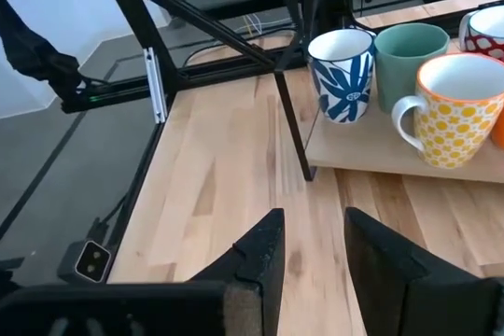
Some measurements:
Q: To look directly at the blue-rimmed white mug at [342, 49], should a person sharing the camera's viewpoint turn right or left?
A: right
Q: Suppose the yellow-dotted mug at [466, 80] slid a tiny bit right within the picture. Would its on-screen distance from the blue-rimmed white mug at [342, 49] grow?
A: yes
Q: Is the handle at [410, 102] closer to the image's right edge than to its left edge?
A: yes
